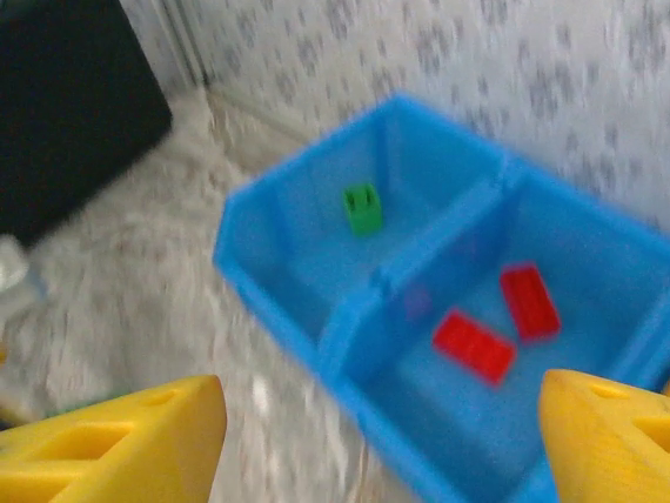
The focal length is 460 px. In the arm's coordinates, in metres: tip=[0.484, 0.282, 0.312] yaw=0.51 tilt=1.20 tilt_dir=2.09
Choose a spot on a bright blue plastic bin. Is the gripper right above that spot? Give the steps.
Bright blue plastic bin: at (277, 286)
Where the gripper would land: below the picture
Offset right in the picture ≈ -0.108 m
Offset up in the picture ≈ 0.227 m
Picture right, in the arm's axes = (cos(yaw), sin(yaw)) = (cos(0.51), sin(0.51)) = (0.873, 0.488)
Picture up, in the arm's axes = (-sin(yaw), cos(yaw)) = (-0.488, 0.873)
Move = offset right × picture right + offset up × picture up = -0.108 × (0.873, 0.488) + 0.227 × (-0.488, 0.873) = (-0.205, 0.145) m
Goal = tip + move = (0.484, 0.282) + (-0.205, 0.145) = (0.279, 0.427) m
Length of the move = √((-0.205)² + 0.145²) = 0.251 m
Lined up (within 0.02 m)? 0.251 ≥ 0.02, so no
